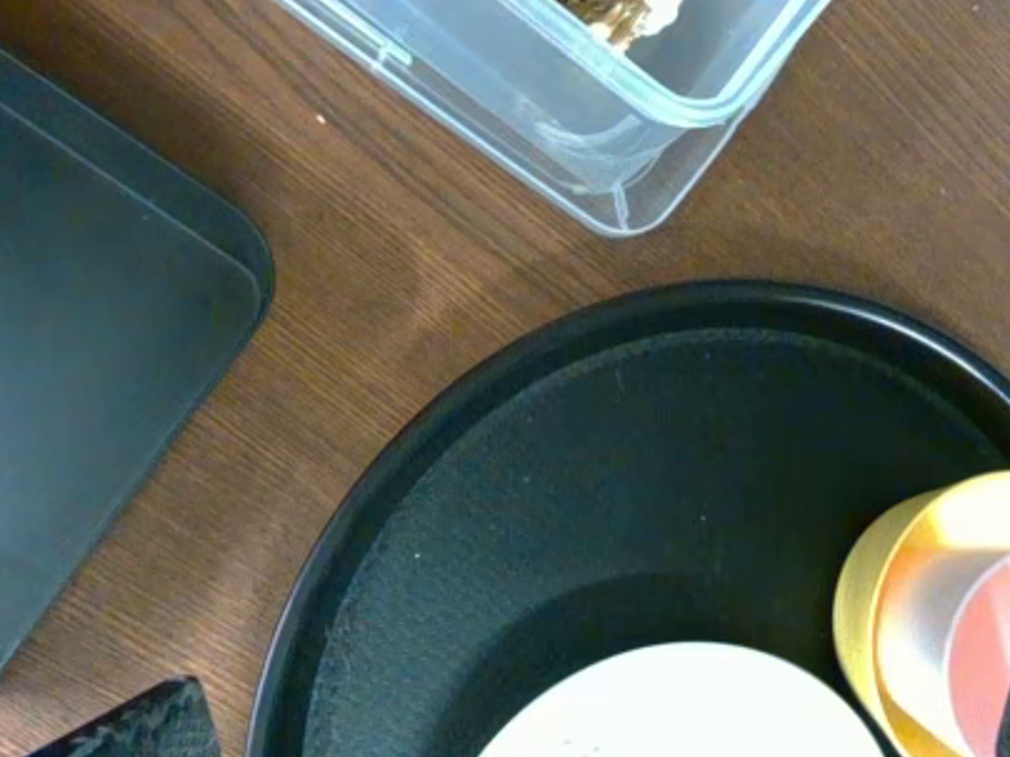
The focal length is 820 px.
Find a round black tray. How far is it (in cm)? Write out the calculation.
Position in the image: (621, 503)
Endpoints: (261, 691), (1008, 384)
Apparent span = √((1008 - 261)² + (691 - 384)²) = 808 px
Actual span ≈ 30.2 cm
Depth = focal length · actual span / apparent span = 820 · 30.2 / 808 = 30.6 cm
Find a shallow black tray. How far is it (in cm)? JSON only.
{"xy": [43, 281], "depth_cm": 26.0}
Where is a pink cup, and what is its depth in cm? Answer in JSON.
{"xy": [993, 615], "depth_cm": 24.6}
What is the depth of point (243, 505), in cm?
27.6
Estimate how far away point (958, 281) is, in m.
0.355
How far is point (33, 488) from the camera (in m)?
0.258
